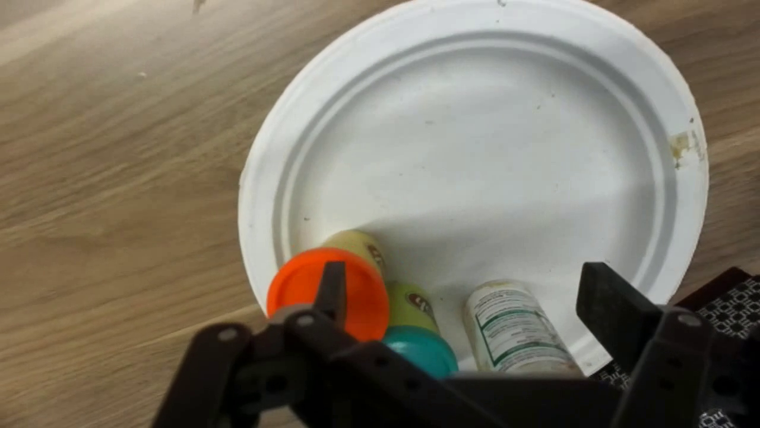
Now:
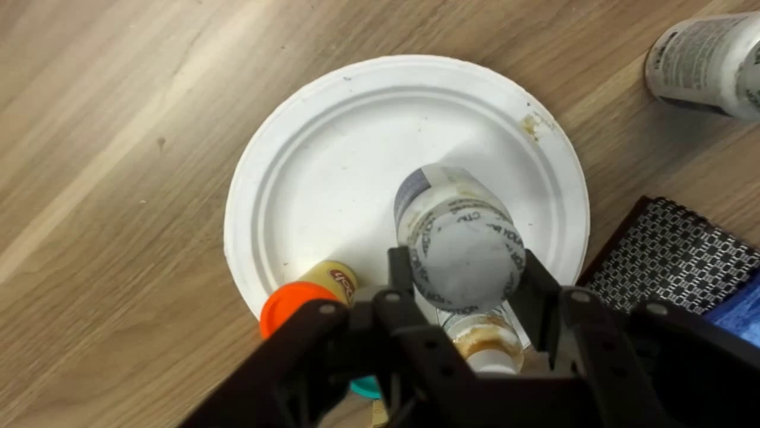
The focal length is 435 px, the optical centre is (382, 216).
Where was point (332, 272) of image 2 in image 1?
[370, 248]
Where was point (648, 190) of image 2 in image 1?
[741, 262]
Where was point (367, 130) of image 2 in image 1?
[477, 85]
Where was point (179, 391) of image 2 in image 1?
[103, 336]
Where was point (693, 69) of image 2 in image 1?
out of view
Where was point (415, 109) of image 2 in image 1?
[546, 79]
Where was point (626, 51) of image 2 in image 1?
out of view
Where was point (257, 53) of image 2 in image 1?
out of view
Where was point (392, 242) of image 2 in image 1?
[446, 232]
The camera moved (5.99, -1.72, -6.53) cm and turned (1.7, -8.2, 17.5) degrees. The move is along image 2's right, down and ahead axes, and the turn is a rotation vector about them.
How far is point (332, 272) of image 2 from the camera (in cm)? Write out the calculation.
In image 1: (370, 248)
Lens distortion: small
Corrected for the turn = (370, 248) rotated by (-1.7, 8.2, -17.5) degrees = (444, 254)
Parallax in x = 444 − 332 = 112 px
Pixels from centre = 444 − 382 = 62 px
Depth = (focal length × move right − pixels from centre × move ahead) / parallax = (435 × 5.99 − 62 × (-6.53)) / 112 = (2605.65 − (-404.86)) / 112 = 3010.51 / 112 = 26.9 cm
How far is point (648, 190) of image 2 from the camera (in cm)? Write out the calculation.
In image 1: (741, 262)
Lens distortion: small
Corrected for the turn = (741, 262) rotated by (-1.7, 8.2, -17.5) degrees = (859, 146)
Parallax in x = 859 − 648 = 211 px
Pixels from centre = 859 − 382 = 477 px
Depth = (focal length × move right − pixels from centre × move ahead) / parallax = (435 × 5.99 − 477 × (-6.53)) / 211 = (2605.65 − (-3114.81)) / 211 = 5720.46 / 211 = 27.1 cm
